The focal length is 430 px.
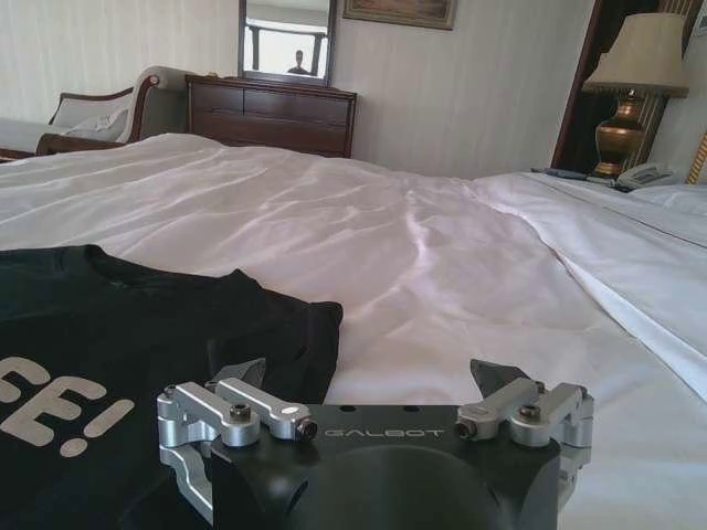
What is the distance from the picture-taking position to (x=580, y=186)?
1204 mm

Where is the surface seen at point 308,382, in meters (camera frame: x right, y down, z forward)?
(-0.030, 0.087, 0.332)

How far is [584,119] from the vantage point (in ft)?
10.209

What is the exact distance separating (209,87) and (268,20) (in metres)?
0.729

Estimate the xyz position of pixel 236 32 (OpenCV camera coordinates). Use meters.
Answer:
(-0.824, -1.748, 3.189)

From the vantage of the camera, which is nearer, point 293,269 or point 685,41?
point 293,269

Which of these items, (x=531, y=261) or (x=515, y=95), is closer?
(x=531, y=261)

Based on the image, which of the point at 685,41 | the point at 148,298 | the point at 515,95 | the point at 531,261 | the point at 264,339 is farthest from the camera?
the point at 515,95

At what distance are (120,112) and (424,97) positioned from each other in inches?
84.13

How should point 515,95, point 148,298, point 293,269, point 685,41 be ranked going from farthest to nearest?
point 515,95 → point 685,41 → point 293,269 → point 148,298

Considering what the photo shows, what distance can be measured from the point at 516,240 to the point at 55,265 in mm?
676

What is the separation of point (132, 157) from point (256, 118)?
6.521ft

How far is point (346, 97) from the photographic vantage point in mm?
2863

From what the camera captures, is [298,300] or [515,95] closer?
[298,300]

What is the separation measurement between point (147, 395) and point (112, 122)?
307.6cm

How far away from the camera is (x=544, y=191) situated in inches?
40.68

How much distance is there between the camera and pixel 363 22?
3135 mm

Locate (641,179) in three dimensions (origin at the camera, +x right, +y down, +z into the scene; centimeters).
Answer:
(125.1, -38.2, 184.0)

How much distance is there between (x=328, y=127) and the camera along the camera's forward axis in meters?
2.940

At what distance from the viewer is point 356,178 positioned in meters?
1.267

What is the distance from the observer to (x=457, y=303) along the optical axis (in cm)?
51.3

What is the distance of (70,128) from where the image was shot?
299.9 centimetres

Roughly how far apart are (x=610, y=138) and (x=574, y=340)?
2.089 metres
